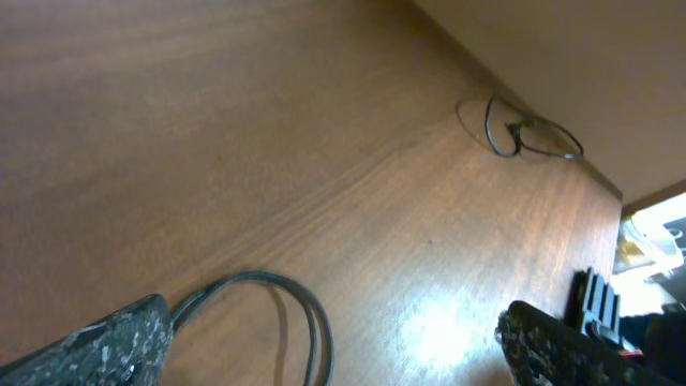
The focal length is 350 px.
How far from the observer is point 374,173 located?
46.6cm

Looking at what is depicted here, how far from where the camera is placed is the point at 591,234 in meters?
0.618

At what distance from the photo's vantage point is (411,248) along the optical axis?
0.423 meters

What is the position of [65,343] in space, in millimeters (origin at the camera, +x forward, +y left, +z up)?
(65, 53, -28)

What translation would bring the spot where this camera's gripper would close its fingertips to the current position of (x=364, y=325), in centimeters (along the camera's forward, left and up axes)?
(25.0, -2.2, -9.7)

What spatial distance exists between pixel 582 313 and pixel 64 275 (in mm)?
567

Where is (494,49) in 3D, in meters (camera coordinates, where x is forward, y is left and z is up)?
(0.790, -0.344, 0.329)

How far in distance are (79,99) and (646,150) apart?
94.3 cm

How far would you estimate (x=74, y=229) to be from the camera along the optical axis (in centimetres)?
28.3

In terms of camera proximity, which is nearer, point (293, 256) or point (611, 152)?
point (293, 256)

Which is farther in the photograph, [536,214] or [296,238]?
[536,214]

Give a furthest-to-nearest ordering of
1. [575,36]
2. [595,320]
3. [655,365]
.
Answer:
[575,36] > [595,320] > [655,365]

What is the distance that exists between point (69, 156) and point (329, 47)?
410 millimetres

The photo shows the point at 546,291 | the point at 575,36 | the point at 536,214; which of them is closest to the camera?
the point at 546,291

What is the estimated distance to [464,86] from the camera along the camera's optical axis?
0.716 metres

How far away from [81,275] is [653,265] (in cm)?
246.3

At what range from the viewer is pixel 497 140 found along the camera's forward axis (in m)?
0.654

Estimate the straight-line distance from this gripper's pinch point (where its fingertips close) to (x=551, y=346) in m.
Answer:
0.051

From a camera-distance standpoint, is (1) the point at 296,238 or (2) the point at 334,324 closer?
(2) the point at 334,324

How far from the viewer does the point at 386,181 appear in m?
0.467

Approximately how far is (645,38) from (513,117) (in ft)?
0.803

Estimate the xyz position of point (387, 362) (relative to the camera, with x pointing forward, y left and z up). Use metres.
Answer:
(0.335, -0.042, -0.163)

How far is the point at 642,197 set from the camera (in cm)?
73.4

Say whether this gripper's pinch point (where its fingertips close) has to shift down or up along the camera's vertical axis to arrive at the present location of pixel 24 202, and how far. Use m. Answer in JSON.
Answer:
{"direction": "up", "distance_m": 0.027}

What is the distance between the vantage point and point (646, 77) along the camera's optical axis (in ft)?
2.106

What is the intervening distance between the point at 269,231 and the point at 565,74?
0.713 metres

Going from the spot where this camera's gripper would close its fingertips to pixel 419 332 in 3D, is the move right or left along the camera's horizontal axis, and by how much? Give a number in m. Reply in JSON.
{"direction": "right", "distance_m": 0.081}
